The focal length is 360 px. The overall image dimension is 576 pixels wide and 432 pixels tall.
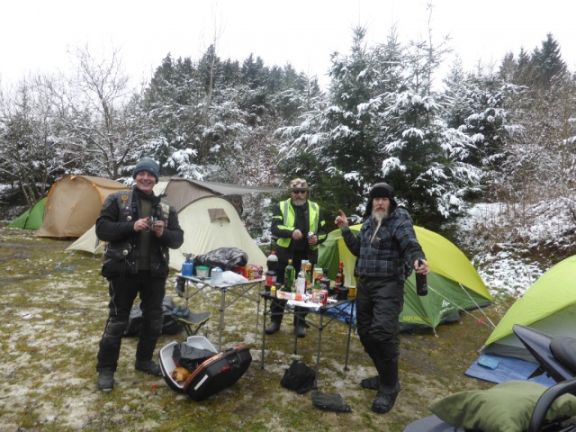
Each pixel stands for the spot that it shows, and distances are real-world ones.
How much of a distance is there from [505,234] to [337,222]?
22.1ft

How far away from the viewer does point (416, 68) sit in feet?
25.9

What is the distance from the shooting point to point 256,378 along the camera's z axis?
3170 millimetres

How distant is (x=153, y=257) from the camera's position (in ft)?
9.32

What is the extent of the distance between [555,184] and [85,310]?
936cm

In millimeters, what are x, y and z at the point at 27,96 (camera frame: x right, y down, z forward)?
(-11458, -5244, 15781)

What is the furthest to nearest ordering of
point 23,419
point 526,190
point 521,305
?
point 526,190
point 521,305
point 23,419

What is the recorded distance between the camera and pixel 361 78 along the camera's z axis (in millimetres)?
8273

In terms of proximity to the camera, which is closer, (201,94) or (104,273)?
(104,273)

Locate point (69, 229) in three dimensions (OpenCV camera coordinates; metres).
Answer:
(-6.12, 0.37, 10.06)

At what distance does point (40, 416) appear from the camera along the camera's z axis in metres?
2.51

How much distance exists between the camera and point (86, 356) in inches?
134

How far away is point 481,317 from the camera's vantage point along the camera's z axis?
5098 mm

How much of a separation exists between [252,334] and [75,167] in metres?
17.2

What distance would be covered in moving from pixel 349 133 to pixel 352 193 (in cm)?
133

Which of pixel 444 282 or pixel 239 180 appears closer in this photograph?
pixel 444 282

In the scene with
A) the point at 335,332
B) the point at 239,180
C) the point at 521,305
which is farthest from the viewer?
the point at 239,180

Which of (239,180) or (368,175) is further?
(239,180)

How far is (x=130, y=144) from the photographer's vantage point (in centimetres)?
1352

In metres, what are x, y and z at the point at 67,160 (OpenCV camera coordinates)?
(-10.73, -2.70, 17.50)

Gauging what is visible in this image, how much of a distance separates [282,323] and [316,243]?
4.21ft

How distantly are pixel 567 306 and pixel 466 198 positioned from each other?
6.99 meters

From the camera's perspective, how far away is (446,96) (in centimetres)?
771
